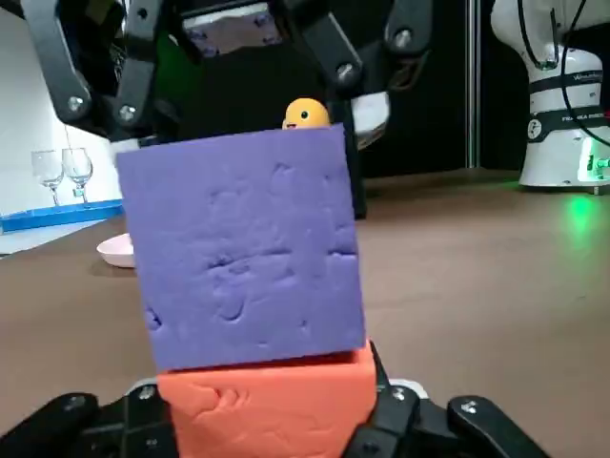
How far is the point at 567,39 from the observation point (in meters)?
0.655

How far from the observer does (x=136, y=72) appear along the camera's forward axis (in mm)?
146

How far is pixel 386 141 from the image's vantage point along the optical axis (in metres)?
1.342

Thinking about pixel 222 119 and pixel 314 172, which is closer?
pixel 314 172

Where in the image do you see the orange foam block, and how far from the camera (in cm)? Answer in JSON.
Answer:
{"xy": [272, 405], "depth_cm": 9.9}

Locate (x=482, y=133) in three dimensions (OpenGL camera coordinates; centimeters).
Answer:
(63.2, 36.3, -131.9)

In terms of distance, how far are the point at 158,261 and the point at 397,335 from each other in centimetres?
18.4

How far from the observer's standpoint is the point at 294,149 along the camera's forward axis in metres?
0.090

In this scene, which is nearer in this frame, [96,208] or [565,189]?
[565,189]

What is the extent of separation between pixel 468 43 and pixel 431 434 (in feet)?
4.806

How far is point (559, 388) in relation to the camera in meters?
0.174

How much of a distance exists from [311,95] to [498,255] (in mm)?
1055

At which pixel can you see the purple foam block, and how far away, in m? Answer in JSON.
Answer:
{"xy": [248, 248], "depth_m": 0.093}

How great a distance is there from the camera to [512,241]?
41.7 centimetres

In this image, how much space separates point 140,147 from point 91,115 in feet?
0.066

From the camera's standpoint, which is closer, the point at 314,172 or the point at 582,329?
the point at 314,172

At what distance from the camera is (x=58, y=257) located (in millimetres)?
549

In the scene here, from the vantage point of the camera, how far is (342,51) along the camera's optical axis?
0.491ft

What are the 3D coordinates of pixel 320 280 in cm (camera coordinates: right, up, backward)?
(0.4, -1.2, -9.5)
